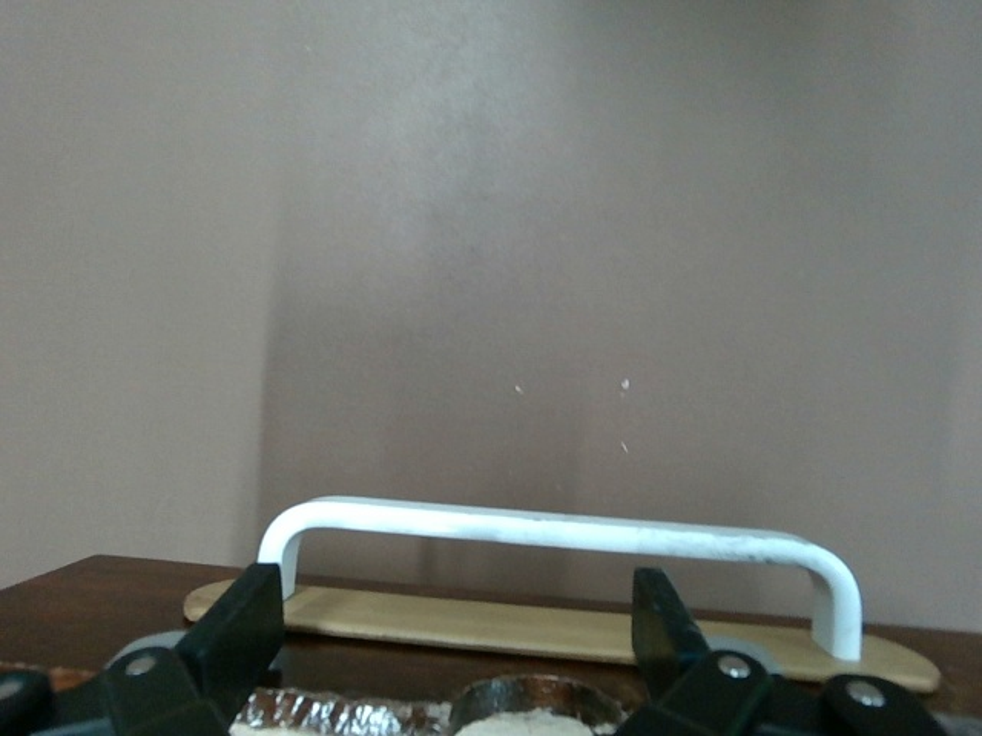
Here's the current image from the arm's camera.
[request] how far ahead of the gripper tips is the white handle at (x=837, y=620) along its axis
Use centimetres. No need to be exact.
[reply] 1 cm.
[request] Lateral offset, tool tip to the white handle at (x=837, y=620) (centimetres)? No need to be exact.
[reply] Right by 11 cm.
